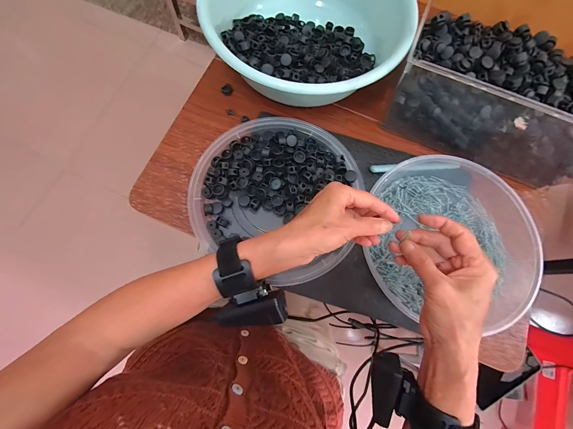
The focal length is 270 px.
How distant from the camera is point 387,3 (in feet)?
1.341

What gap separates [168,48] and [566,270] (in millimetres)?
1608

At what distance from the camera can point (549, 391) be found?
729 mm

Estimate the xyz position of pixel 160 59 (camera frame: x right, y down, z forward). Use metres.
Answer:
(-0.582, -0.712, 1.238)

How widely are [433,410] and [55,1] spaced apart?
1.815 metres

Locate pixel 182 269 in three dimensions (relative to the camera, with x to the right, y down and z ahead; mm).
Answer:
(-100, 53, 261)

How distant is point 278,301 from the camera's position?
27.3 cm

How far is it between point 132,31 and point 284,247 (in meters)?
1.507

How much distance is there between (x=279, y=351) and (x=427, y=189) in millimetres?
306

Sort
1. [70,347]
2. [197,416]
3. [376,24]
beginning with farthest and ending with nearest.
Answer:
1. [376,24]
2. [70,347]
3. [197,416]

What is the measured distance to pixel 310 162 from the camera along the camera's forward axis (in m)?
0.371

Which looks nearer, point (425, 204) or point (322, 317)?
point (425, 204)

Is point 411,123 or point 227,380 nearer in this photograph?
point 227,380

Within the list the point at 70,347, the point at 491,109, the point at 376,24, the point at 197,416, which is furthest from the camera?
the point at 376,24

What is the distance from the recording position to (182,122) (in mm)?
418

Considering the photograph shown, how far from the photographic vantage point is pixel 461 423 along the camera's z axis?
243 mm

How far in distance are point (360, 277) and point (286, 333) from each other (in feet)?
0.527

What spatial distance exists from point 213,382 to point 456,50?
510 millimetres

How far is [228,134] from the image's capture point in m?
0.391

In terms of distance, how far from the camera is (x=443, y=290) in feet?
0.805

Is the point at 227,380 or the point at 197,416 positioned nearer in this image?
the point at 197,416

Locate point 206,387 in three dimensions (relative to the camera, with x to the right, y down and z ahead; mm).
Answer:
(-73, 157, 248)

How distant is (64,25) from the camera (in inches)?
47.93
